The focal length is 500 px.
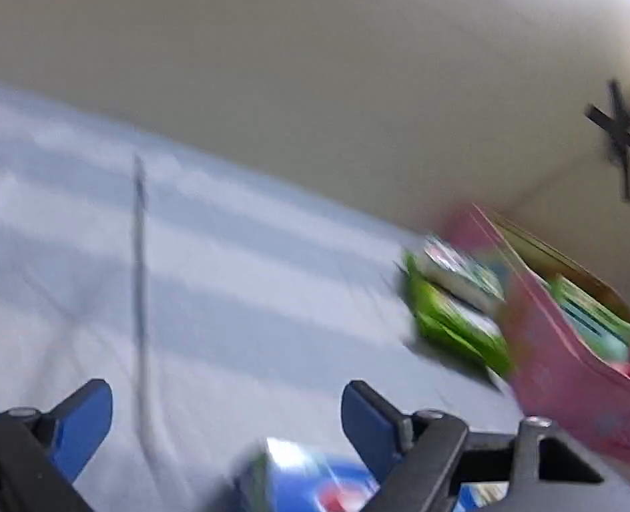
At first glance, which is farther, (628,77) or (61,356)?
(628,77)

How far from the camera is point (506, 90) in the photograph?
0.51 metres

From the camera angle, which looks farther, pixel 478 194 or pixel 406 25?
pixel 478 194

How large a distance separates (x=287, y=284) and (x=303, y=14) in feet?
0.85

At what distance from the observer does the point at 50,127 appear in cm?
35.5

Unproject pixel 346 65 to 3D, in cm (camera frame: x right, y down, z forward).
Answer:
(3.5, -18.5, 46.0)

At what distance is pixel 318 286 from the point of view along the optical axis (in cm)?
34.9

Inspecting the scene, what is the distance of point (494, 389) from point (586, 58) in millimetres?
417

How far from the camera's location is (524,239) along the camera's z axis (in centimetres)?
59.7

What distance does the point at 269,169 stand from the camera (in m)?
0.50

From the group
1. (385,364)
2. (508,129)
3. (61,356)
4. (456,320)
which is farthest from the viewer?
(508,129)

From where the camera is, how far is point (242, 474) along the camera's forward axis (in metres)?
0.18

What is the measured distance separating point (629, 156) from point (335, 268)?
50.8 centimetres

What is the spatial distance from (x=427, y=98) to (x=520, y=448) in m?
0.47

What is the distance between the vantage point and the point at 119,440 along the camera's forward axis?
0.17 metres

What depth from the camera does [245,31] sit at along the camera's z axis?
420mm

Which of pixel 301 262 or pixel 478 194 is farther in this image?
pixel 478 194

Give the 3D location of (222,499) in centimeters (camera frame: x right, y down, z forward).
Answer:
(-3.3, 9.4, 17.3)

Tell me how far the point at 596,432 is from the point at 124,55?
523 millimetres

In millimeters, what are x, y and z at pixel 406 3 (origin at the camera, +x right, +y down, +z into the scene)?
(97, -245, 435)

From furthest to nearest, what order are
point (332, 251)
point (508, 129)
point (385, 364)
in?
point (508, 129) > point (332, 251) > point (385, 364)

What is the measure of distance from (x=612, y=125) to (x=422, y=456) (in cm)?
64.6

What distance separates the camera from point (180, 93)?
43.9 centimetres
